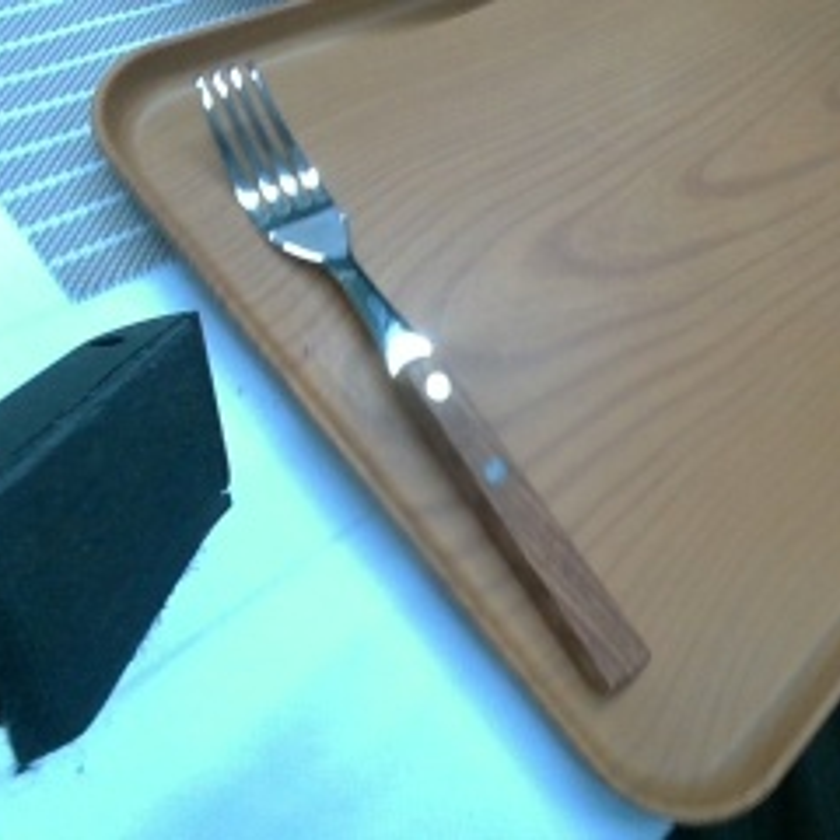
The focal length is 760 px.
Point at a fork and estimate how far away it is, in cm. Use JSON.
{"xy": [281, 194], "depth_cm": 22.4}
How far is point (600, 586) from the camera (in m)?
0.202
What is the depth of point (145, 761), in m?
0.159
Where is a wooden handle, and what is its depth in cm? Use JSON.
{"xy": [607, 649], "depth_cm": 19.5}
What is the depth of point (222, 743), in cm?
16.5
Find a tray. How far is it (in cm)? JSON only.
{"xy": [687, 201], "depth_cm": 27.4}
